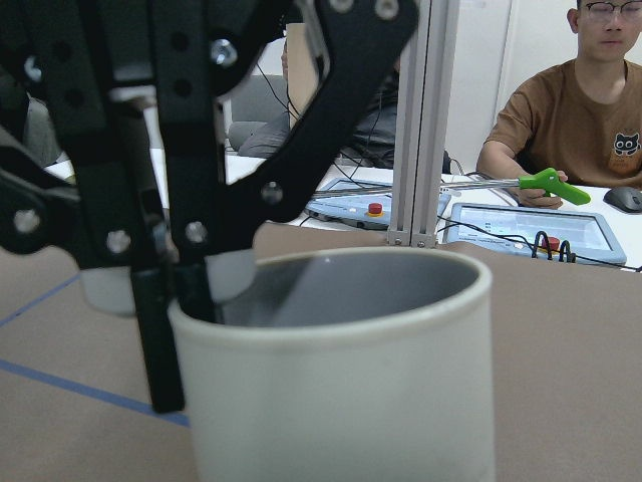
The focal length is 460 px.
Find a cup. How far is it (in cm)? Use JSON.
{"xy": [341, 401], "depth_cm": 10.9}
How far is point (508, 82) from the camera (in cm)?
227.9
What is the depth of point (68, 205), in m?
0.123
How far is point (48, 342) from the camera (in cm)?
47.7
